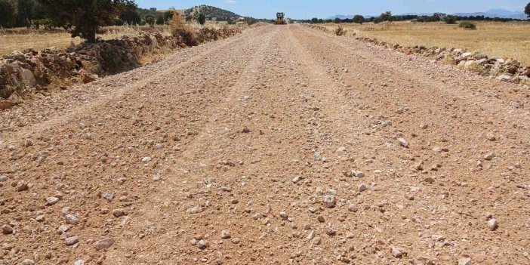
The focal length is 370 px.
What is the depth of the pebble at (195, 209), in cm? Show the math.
Opposite edges: (186, 211), (202, 208)
Real span ≈ 19.2 cm
Span in the image = sqrt((202 - 186)^2 + (211 - 208)^2) = 16 px
Depth = focal length * real span / span in the image = 370 * 19.2 / 16 = 444.0 cm
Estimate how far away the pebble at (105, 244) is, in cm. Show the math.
Opposite edges: (94, 246), (114, 241)
Real span ≈ 21.0 cm
Span in the image = sqrt((114 - 94)^2 + (246 - 241)^2) = 21 px
Depth = focal length * real span / span in the image = 370 * 21.0 / 21 = 370.0 cm
